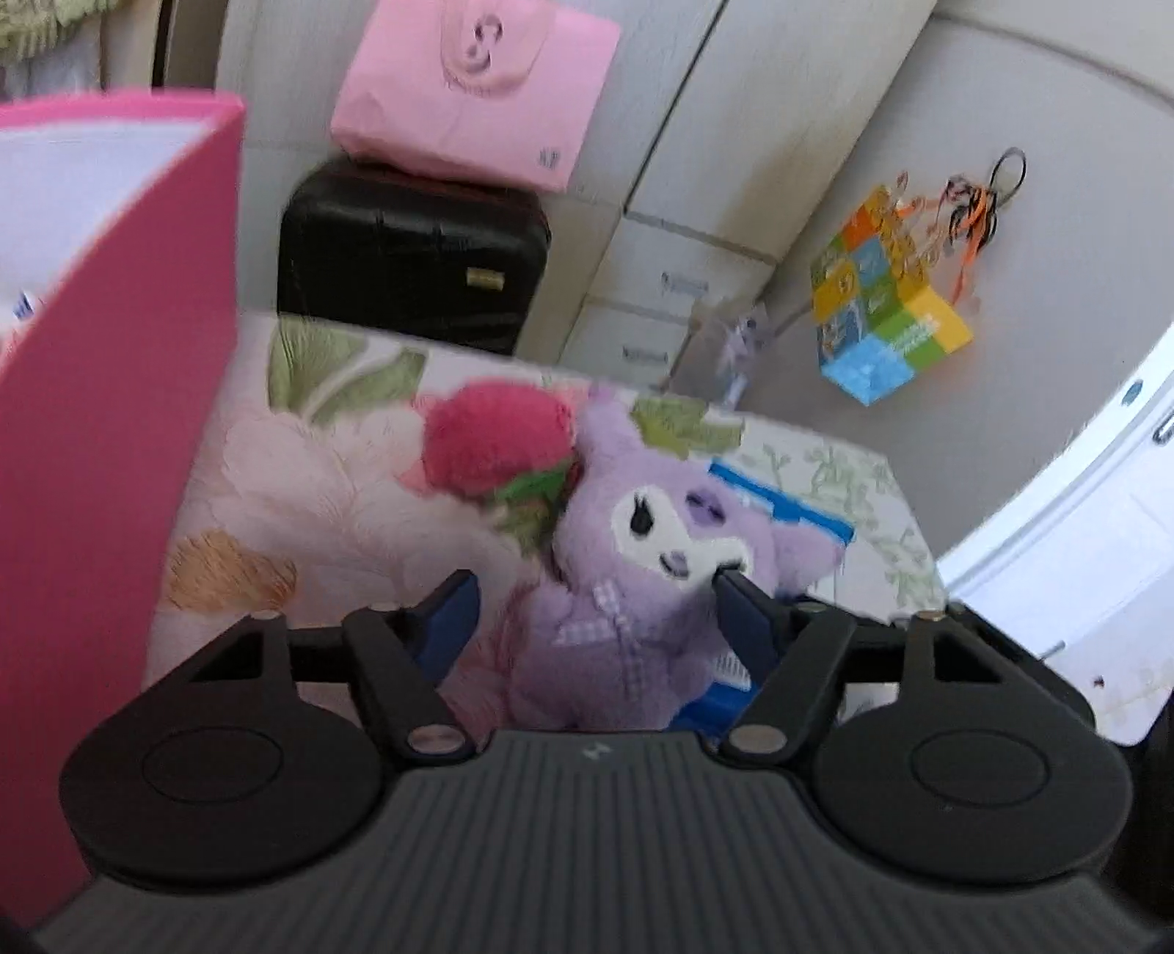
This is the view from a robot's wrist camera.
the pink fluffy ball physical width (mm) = 35
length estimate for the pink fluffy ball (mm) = 52
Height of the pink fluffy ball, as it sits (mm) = 49
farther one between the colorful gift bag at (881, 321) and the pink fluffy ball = colorful gift bag
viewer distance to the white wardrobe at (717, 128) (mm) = 742
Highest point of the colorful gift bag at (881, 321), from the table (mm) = 90
